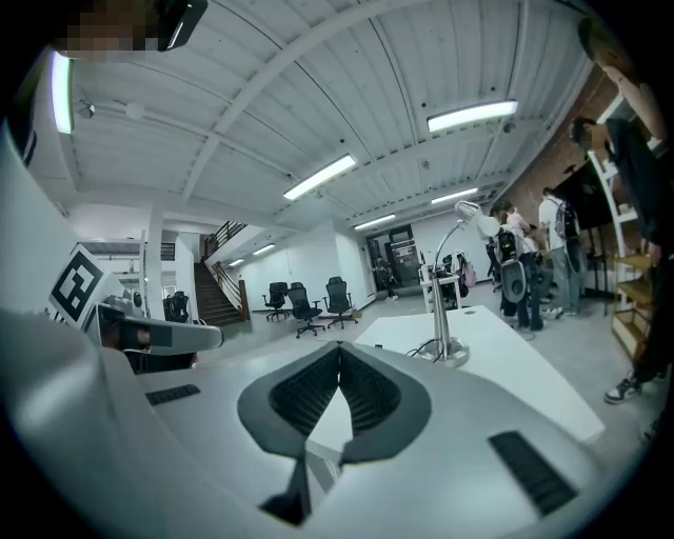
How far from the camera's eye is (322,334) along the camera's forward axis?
304.7cm

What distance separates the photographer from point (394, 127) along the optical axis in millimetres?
1651

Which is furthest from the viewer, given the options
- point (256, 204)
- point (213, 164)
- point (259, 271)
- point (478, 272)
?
point (259, 271)

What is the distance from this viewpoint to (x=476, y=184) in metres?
2.830

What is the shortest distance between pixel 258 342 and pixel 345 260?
290.3 centimetres

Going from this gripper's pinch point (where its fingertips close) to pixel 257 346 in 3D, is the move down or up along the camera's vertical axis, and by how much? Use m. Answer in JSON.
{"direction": "down", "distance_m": 1.537}

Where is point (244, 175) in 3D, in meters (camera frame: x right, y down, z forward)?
(-1.462, -1.420, 2.041)

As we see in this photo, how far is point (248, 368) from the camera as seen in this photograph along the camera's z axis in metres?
1.891

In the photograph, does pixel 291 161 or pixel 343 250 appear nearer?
pixel 291 161

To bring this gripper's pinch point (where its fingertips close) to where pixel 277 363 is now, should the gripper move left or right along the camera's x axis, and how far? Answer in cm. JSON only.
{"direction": "left", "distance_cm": 89.7}

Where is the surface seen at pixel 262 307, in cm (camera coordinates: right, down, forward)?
(-246.9, 132.3, 473.7)

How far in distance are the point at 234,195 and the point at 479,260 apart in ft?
20.217

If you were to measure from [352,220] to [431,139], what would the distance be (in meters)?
2.948

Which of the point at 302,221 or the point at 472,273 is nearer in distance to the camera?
the point at 472,273

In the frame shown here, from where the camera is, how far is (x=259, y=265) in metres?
4.983

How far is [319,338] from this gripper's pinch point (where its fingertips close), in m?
3.027

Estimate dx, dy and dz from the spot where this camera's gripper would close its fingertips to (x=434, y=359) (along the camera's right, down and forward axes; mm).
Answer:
(249, 183, 228)

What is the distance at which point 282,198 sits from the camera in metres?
2.939

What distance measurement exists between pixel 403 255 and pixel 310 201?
326.6 cm

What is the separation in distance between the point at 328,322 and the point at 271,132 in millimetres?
3673

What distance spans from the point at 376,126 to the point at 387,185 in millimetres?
1597

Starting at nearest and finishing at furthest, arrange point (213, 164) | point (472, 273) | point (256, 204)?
point (213, 164), point (472, 273), point (256, 204)

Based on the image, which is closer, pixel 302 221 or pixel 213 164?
pixel 213 164

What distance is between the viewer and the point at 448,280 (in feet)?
6.837

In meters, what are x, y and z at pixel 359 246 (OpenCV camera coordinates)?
(0.642, -0.637, 4.964)

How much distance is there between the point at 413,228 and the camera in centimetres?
459.8

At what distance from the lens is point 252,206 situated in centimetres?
298.4
